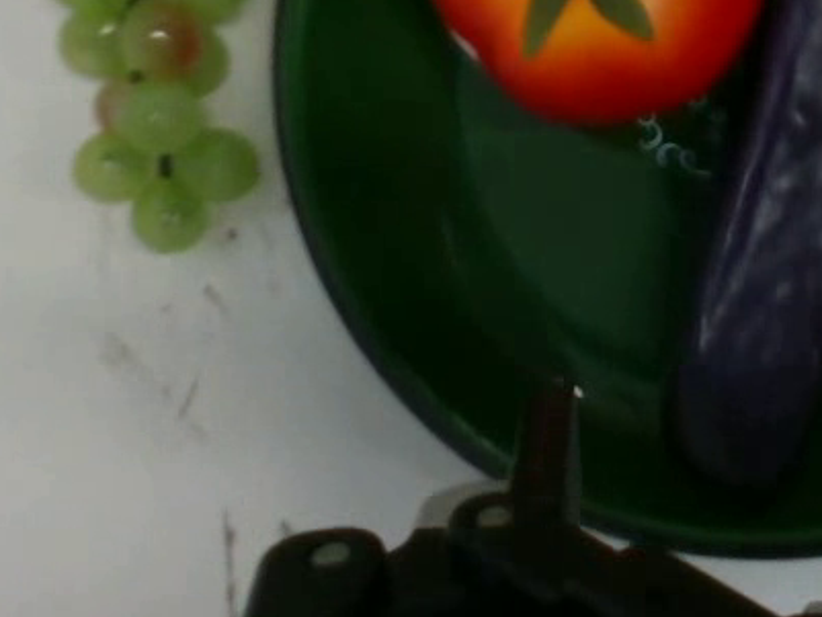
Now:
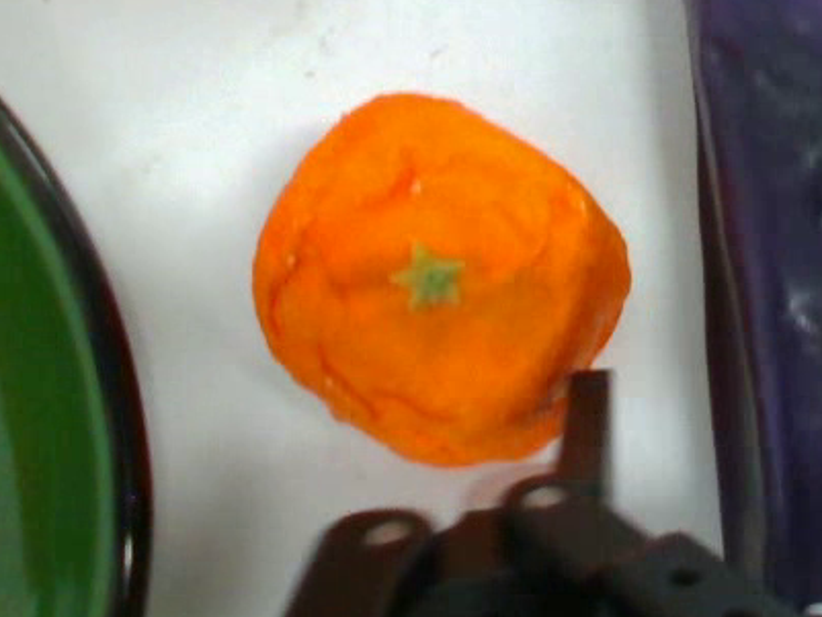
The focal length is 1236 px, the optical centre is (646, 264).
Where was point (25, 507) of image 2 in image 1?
out of view
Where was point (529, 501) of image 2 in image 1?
on the gripper
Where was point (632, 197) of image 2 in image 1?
out of view
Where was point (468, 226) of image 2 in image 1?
out of view
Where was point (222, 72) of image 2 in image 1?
out of view
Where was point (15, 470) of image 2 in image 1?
out of view
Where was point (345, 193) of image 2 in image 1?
out of view
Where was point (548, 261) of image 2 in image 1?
out of view
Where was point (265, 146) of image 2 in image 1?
out of view
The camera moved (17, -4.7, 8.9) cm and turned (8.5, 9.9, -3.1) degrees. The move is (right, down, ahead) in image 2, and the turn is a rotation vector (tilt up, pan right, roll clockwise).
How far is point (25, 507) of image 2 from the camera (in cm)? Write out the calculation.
Match in image 1: out of view, so can't triangulate
Depth by eye ≈ 21.4 cm
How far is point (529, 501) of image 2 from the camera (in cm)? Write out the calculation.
Match in image 1: it moves with the camera, so can't triangulate
Depth by eye ≈ 14.0 cm
